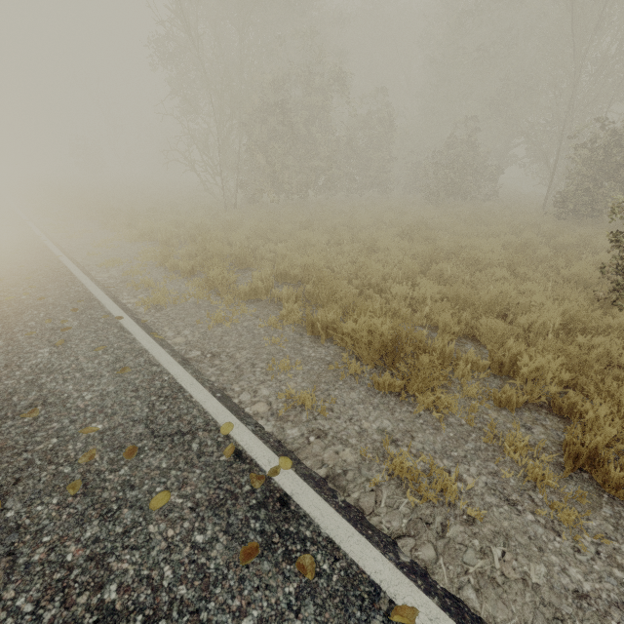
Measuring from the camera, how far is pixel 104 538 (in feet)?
6.60

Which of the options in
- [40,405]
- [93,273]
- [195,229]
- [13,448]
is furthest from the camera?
[195,229]

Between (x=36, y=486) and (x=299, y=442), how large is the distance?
2040mm

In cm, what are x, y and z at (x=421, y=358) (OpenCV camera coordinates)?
(123, 52, 351)

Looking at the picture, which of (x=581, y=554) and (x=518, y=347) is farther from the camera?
(x=518, y=347)

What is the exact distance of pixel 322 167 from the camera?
16719 millimetres

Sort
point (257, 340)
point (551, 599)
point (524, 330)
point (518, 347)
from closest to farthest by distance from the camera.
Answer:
point (551, 599), point (518, 347), point (257, 340), point (524, 330)

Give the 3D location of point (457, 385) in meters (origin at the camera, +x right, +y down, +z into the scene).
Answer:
(1.77, 0.89, 3.79)

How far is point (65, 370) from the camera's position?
11.9 ft

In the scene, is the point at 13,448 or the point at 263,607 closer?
the point at 263,607

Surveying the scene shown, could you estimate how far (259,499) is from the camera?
231 cm

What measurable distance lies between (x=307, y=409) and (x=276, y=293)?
3074 mm

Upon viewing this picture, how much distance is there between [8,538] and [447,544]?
290 centimetres

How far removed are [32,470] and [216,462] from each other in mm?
1402

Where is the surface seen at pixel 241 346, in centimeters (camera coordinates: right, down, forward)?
(-103, 50, 453)

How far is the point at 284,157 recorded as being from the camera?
49.3ft

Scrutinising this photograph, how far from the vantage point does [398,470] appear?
104 inches

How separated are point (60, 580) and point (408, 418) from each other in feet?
9.54

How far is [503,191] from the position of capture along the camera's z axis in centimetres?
2419

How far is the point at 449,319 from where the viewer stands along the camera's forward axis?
463cm

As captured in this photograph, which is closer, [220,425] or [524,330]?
[220,425]

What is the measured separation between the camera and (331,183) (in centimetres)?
1800
